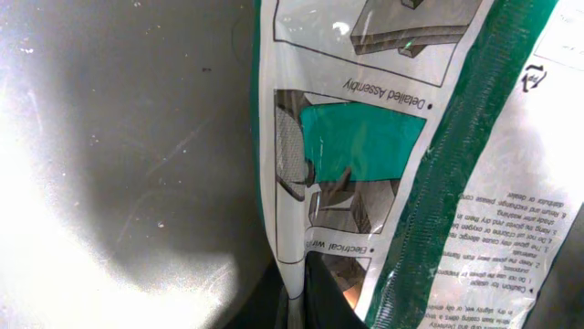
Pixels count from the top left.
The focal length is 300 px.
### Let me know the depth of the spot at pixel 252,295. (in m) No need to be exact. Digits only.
0.07

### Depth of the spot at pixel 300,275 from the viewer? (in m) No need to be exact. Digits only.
0.08

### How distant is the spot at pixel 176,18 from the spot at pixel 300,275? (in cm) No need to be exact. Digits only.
8

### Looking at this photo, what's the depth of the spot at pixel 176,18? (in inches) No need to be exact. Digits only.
3

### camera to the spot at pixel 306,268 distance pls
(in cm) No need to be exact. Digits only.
8

